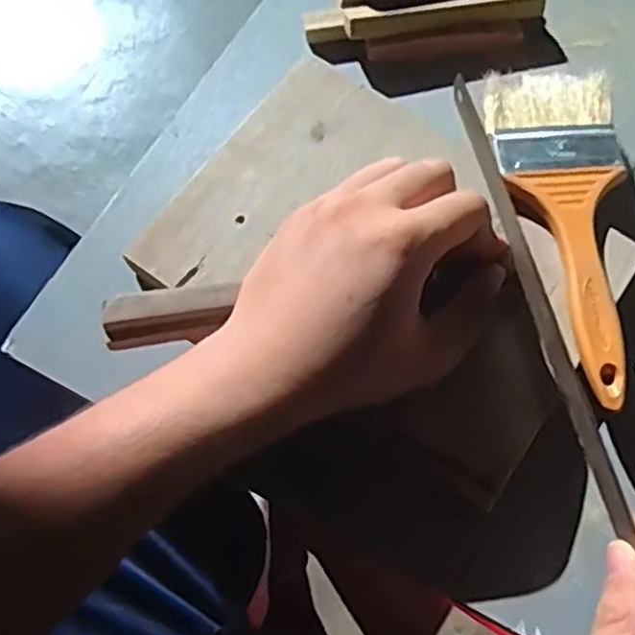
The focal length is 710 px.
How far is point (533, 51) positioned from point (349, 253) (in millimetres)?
232

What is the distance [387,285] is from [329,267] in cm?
2.5

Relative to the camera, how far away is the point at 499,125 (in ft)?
1.233

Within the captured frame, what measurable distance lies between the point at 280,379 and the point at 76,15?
5.815ft

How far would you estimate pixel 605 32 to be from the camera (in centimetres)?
43.7

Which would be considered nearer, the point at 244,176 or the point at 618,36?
the point at 244,176

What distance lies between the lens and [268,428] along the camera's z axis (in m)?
0.297

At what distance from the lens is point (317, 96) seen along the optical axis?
397 millimetres

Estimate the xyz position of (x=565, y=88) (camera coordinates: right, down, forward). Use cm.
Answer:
(13.7, -12.5, 38.4)

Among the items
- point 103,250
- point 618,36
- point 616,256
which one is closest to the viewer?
point 616,256

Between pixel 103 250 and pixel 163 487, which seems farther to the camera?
pixel 103 250

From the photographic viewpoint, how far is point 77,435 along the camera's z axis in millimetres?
305

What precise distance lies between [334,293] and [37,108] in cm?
93.3

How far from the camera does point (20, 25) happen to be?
1.747 metres

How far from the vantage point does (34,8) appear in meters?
1.741

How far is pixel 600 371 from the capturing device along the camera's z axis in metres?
0.324

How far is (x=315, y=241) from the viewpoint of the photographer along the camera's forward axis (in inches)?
11.80

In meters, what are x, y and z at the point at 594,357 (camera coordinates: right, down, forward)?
(0.130, 0.019, 0.325)

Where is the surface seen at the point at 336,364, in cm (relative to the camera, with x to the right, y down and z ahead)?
(0.8, 1.9, 28.9)

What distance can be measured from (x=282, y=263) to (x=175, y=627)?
0.259m

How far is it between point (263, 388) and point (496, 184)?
0.166 meters

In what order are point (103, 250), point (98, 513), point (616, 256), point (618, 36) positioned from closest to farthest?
point (98, 513), point (616, 256), point (103, 250), point (618, 36)

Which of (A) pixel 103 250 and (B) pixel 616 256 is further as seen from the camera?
(A) pixel 103 250
